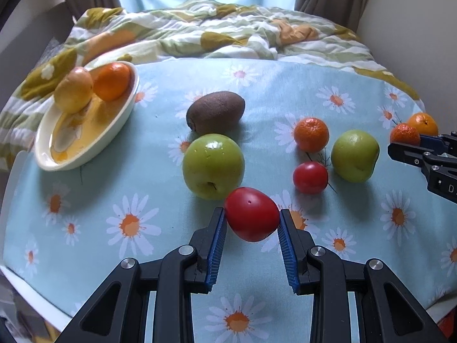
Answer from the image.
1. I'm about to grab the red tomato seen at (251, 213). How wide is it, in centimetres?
2.8cm
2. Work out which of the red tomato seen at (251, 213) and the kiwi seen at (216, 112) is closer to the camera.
the red tomato
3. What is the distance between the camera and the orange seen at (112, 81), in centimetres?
19.5cm
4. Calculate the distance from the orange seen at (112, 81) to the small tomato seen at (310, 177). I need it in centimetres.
26.9cm
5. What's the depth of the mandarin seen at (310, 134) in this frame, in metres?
0.186m
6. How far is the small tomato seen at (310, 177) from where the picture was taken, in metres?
0.170m
